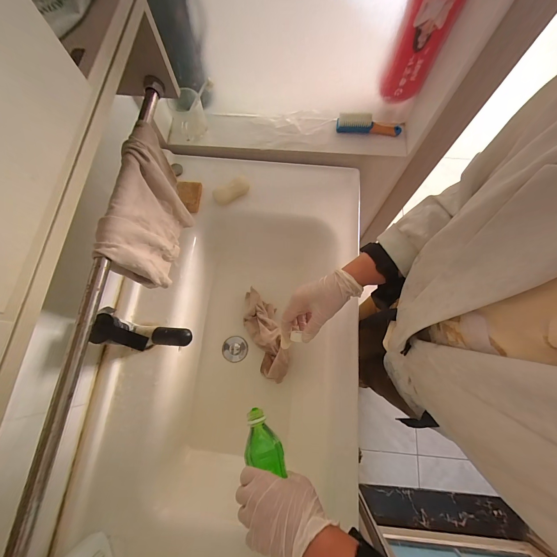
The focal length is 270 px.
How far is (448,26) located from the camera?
49.9 cm

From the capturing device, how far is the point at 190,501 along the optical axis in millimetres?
491

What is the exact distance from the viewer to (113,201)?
35.0 cm

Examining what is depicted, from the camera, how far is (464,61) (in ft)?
1.523

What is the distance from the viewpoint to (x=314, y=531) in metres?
0.306

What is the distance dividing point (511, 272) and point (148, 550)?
64.8 centimetres

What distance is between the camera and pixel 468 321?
24.8cm

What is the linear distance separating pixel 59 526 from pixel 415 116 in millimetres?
1063

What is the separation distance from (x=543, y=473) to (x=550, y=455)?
1.7 centimetres

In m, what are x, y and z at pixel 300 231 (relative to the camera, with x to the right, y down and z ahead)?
(0.054, -0.116, 0.667)

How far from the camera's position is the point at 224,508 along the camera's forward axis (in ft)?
1.615

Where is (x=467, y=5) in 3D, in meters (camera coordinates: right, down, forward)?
(0.315, -0.456, 0.454)

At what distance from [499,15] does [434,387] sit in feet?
1.710

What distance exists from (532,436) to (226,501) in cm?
50.5

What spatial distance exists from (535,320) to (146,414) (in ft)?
1.959

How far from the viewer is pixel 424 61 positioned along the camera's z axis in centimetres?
56.0

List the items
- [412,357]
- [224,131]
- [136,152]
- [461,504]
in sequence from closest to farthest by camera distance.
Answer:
1. [412,357]
2. [136,152]
3. [224,131]
4. [461,504]

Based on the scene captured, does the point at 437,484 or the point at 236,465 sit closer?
the point at 236,465

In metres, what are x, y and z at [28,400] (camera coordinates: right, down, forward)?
(-0.354, 0.172, 0.385)

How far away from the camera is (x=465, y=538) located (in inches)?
43.77

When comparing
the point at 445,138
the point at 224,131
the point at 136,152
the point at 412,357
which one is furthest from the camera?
the point at 224,131

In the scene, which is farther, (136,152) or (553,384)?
(136,152)

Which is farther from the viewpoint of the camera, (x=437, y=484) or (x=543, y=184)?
(x=437, y=484)
